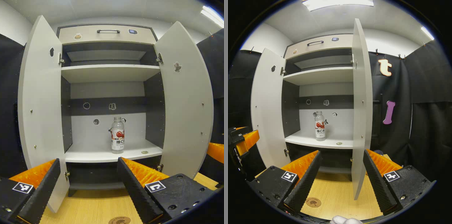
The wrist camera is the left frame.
From the camera, how far is the spot at 74,104? Use cm. Reply in plain English.
Answer: Looking through the camera, the spot at 74,104 is about 76.2 centimetres away.
In this photo, does the black handle located at 108,31 lie less than 100 centimetres from the point the shot was taken from? Answer yes or no.
Answer: yes
What's the depth of the small round disc located at 144,152 in this frame? Use cm. Reply in plain English.
Answer: The estimated depth of the small round disc located at 144,152 from the camera is 56.2 centimetres.
Camera-to-spot at 101,70 range? Use cm. Reply in plain English.
Answer: The depth at the spot at 101,70 is 51.0 centimetres.
depth from camera for the spot at 129,72
Use cm. Reply in plain English.
Answer: The distance between the lens and the spot at 129,72 is 56.0 centimetres.
The spot at 164,151 and the spot at 108,163: which of them is farther from the lens? Reply in plain English.
Answer: Of the spot at 164,151 and the spot at 108,163, the one farther from the camera is the spot at 108,163.
The black handle located at 108,31 to the small round disc located at 144,152, how far? Use cm. Reply in plain English.
Answer: The segment joining the black handle located at 108,31 and the small round disc located at 144,152 has a length of 73.9 centimetres.
